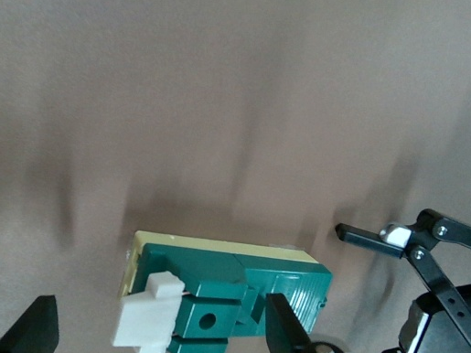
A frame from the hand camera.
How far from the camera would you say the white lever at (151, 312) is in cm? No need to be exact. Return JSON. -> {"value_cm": 15}
